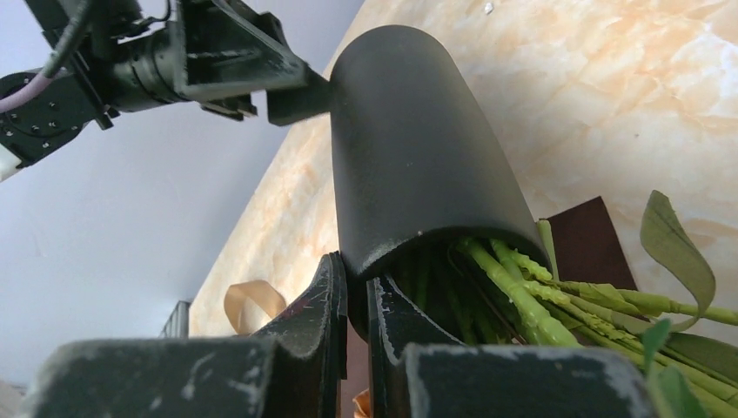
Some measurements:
Q: Depth of the spot at pixel column 180, row 261 from the viewer? Round it.
A: 0.70 meters
Q: What's the camera-distance offset of the spot at pixel column 362, row 51 beyond the spot at pixel column 367, row 188? Round it.
A: 0.09 meters
Q: What is the distance between the camera and the spot at pixel column 444, row 17? Round it.
A: 0.36 meters
Q: i need the depth for the spot at pixel column 619, row 120
Round it.
A: 0.20 meters
Q: Which of the spot at pixel column 93, row 39 and the spot at pixel column 40, row 219 is at the front, depth-wise?
A: the spot at pixel column 93, row 39
Q: Estimate the real-world distance between the spot at pixel column 93, row 39 and the spot at pixel column 40, row 219. Round it.
A: 0.45 meters
Q: need distance the spot at pixel column 367, row 188 to the spot at pixel column 180, row 261
Round it.
A: 0.67 meters
